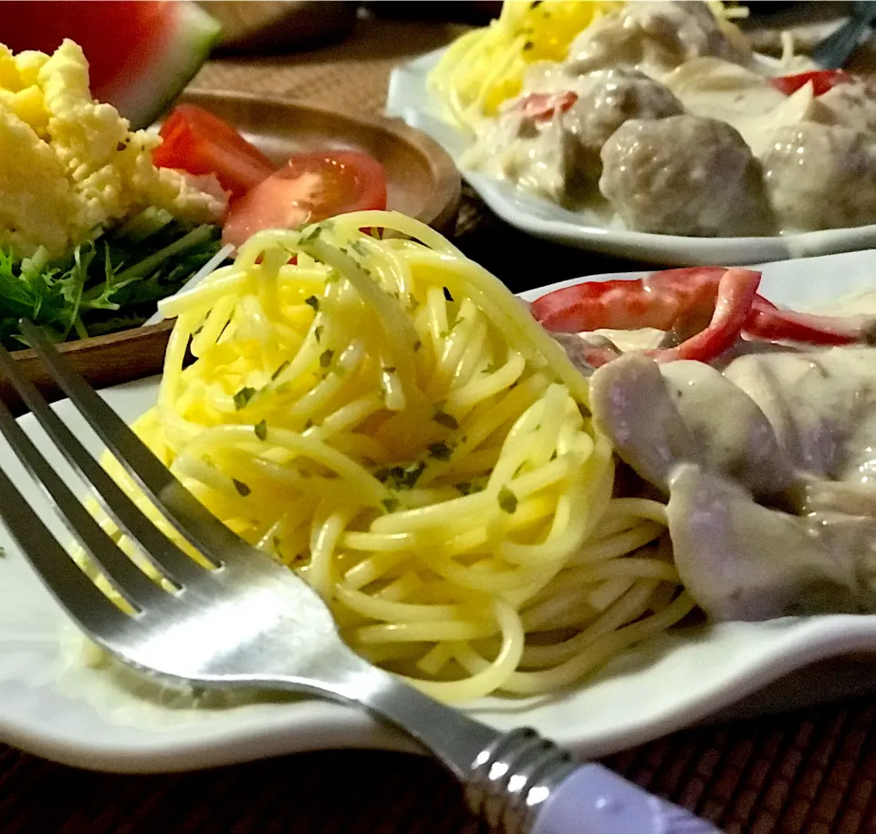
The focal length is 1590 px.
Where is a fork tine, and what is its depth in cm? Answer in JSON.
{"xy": [140, 460], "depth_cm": 25.1}
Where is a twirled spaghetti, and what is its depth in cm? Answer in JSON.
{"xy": [412, 459], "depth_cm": 25.3}
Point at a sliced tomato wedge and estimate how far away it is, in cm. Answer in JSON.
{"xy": [308, 193], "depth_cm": 39.1}
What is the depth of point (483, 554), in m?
0.24
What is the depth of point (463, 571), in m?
0.24
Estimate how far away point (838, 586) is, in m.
0.24
